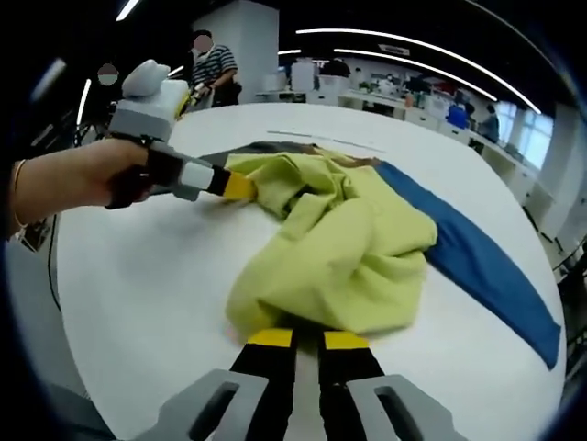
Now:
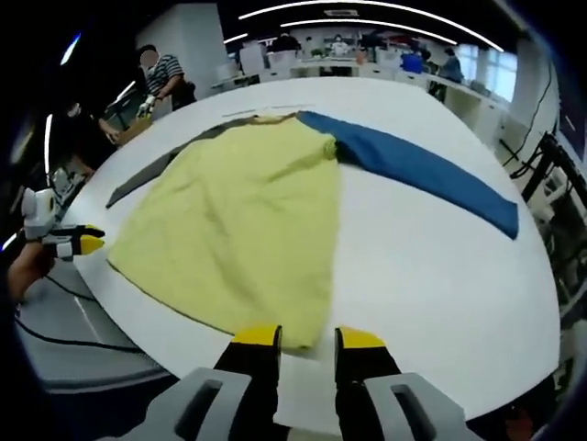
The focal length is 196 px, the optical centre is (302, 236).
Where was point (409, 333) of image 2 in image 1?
out of view
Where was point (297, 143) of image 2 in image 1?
[386, 219]
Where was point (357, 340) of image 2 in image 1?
on the gripper
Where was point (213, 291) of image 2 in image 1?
out of view
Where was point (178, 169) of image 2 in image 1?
hidden
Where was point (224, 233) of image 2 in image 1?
hidden
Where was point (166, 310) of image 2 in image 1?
out of view
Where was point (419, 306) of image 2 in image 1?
out of view
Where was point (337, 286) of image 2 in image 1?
out of view
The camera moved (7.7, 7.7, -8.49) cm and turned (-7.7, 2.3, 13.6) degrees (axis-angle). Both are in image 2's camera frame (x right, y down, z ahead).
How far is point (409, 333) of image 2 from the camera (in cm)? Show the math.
In image 1: out of view, so can't triangulate
Depth: about 11.8 cm
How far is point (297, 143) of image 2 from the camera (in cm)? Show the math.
In image 1: (386, 219)
Lens distortion: too large to triangulate
Depth: about 26.9 cm
